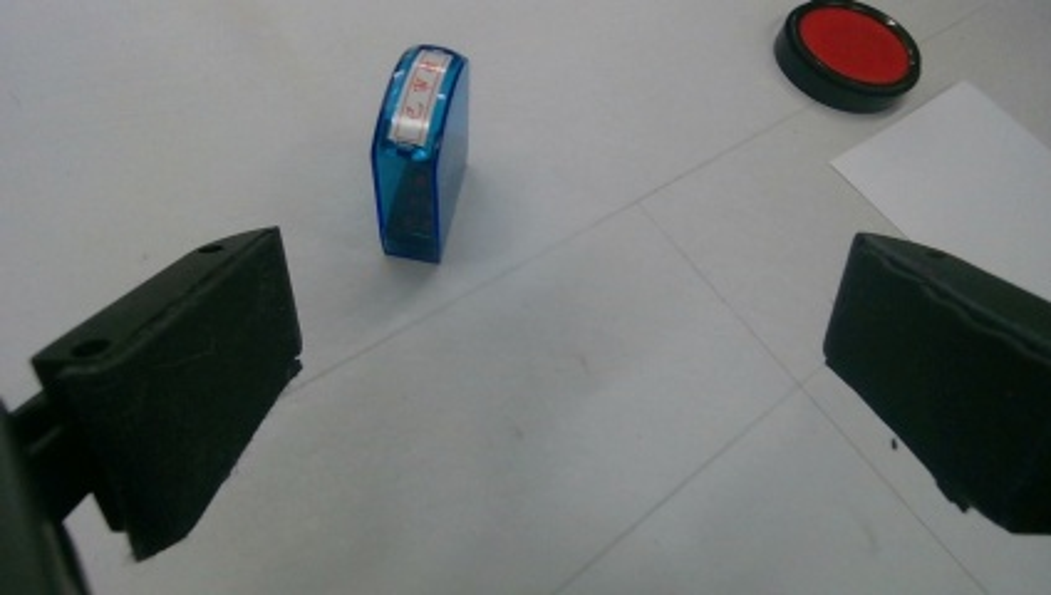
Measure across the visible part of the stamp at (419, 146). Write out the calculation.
Actual size ≈ 6.9 cm
Endpoints: (405, 256), (432, 45)
Apparent size = sqrt((432 - 405)^2 + (256 - 45)^2) = 213 px
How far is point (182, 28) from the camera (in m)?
0.23
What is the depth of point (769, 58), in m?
0.27
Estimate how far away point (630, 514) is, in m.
0.16
